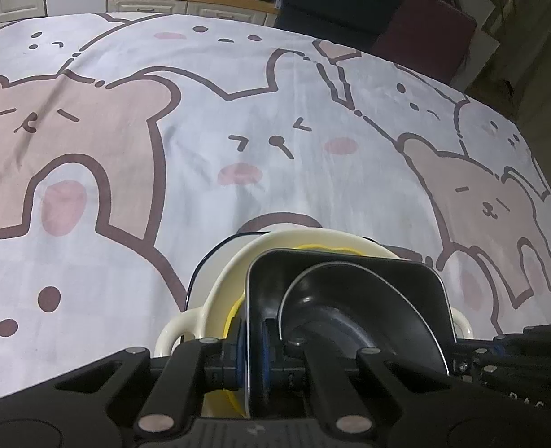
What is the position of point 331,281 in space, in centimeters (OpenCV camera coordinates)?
(3.2, 3.3, 18.9)

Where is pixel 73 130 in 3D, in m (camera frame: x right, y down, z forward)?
(-0.213, -0.104, 0.301)

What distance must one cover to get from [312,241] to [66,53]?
43.9 cm

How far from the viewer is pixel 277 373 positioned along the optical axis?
9.7cm

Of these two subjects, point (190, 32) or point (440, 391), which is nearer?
point (440, 391)

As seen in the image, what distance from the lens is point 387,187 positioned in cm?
38.0

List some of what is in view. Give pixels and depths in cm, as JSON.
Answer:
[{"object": "black dish", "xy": [346, 293], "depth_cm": 19.2}]

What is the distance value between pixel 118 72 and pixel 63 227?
234 millimetres

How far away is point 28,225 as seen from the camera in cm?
23.7

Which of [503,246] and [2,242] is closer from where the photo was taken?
[2,242]

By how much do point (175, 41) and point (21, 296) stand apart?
40.2 cm

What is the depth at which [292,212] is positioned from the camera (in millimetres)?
321

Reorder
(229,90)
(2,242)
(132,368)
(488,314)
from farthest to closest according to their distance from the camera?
(229,90)
(488,314)
(2,242)
(132,368)

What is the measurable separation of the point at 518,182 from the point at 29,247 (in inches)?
29.16

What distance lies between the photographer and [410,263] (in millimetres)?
205

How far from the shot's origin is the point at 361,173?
14.92 inches

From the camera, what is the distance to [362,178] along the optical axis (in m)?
0.375

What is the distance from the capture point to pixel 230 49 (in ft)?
1.473
